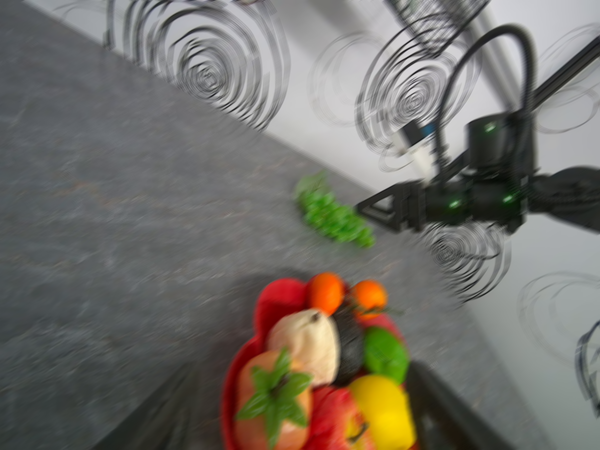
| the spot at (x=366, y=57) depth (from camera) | 55.9 centimeters |
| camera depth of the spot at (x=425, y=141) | 35.2 centimeters |
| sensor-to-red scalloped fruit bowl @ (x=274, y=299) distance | 24.4 centimeters |
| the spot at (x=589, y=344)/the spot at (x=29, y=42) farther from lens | the spot at (x=589, y=344) |
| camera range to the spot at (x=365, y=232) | 48.4 centimeters |
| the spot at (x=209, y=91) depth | 52.6 centimeters |
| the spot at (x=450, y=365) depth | 45.4 centimeters |
